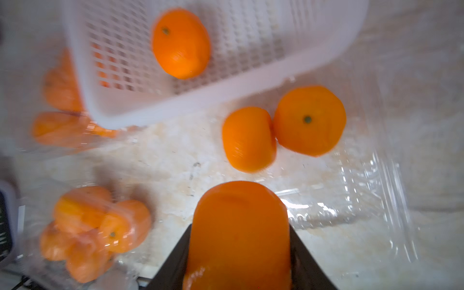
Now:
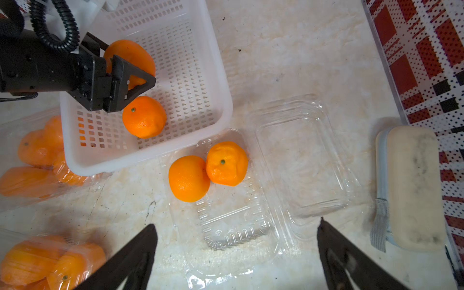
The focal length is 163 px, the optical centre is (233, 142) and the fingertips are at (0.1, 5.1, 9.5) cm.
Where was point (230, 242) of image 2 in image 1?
[296, 225]
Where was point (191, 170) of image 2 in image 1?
[254, 129]
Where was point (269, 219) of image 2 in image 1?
[360, 205]
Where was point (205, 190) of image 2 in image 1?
[271, 158]
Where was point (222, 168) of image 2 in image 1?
[305, 129]
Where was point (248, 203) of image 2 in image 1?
[328, 180]
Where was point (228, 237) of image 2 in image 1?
[295, 218]
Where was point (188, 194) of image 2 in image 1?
[247, 161]
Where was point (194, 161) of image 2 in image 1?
[259, 115]
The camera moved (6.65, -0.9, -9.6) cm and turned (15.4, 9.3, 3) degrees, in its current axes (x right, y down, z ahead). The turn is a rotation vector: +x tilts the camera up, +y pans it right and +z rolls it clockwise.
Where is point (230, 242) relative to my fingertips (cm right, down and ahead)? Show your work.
Same point in image 1: (296, 225)
Lens distortion: small
Without the rotation = (296, 225) rotated by (-15.4, -9.3, -3) degrees = (282, 280)
Disparity in x = 282 − 230 = 52 px
Pixels from centre = 282 − 233 = 49 px
Depth = (focal length × move right − pixels from centre × move ahead) / disparity = (163 × 6.65 − 49 × (-9.6)) / 52 = (1083.95 − (-470.4)) / 52 = 1554.35 / 52 = 29.9 cm
Right of the camera ≈ -0.5 cm
Down from the camera ≈ 17.2 cm
Offset = (right, down, depth) − fingertips = (-0.5, 17.2, 29.9) − (0.1, 5.1, 9.5) = (-0.6, 12.1, 20.4) cm
Between the fingers? no
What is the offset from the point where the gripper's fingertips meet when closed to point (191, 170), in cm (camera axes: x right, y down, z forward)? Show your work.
Same point in image 1: (254, 129)
Lens distortion: small
Without the rotation = (254, 129) rotated by (-15.4, -9.3, -3) degrees = (228, 173)
Disparity in x = 228 − 191 = 37 px
Pixels from centre = 228 − 233 = -5 px
Depth = (focal length × move right − pixels from centre × move ahead) / disparity = (163 × 6.65 − (-5) × (-9.6)) / 37 = (1083.95 − 48) / 37 = 1035.95 / 37 = 28.0 cm
Right of the camera ≈ -7.3 cm
Down from the camera ≈ 4.4 cm
Offset = (right, down, depth) − fingertips = (-7.3, 4.4, 28.0) − (0.1, 5.1, 9.5) = (-7.4, -0.7, 18.5) cm
Between the fingers? no
